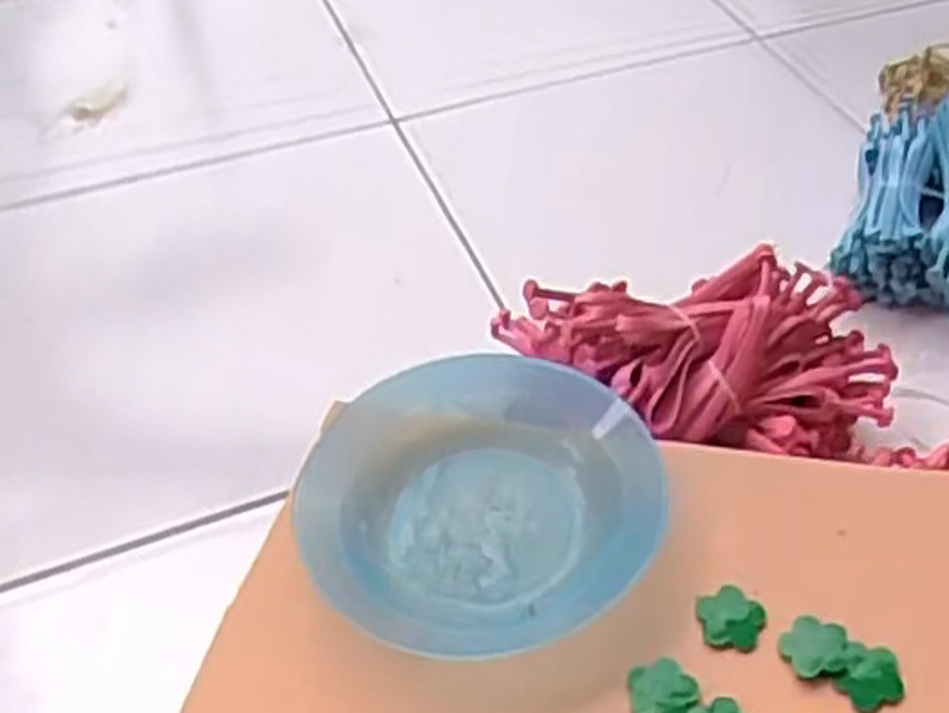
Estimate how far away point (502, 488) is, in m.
0.415
